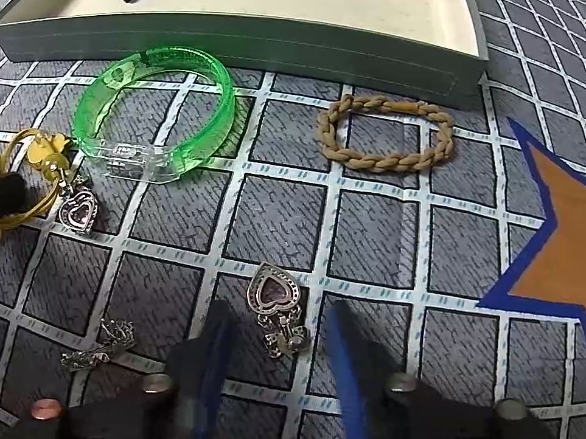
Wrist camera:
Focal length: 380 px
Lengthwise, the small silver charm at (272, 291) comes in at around 3 cm.
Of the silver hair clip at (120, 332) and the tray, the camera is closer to the silver hair clip.
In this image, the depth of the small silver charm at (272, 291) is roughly 13 cm.
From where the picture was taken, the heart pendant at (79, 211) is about 14 cm away.
